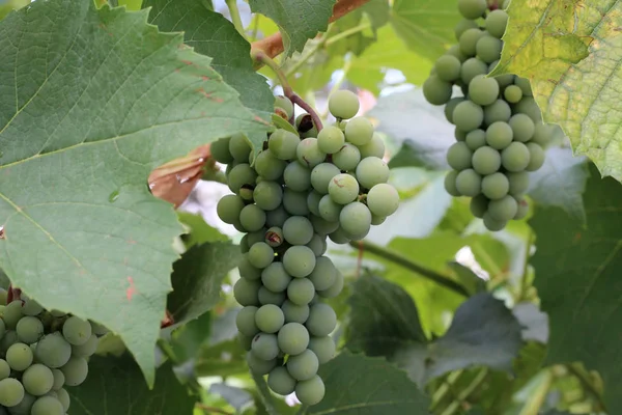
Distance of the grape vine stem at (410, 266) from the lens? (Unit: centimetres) Roughly 78.0 centimetres.
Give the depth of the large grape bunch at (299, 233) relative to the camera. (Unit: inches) 19.7 inches or so.
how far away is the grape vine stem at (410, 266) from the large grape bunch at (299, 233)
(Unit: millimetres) The distance is about 293 millimetres.
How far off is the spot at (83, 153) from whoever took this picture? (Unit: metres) I'd estimate 0.471 metres.
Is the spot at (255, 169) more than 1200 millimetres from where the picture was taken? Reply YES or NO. NO
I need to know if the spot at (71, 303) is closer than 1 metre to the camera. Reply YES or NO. YES
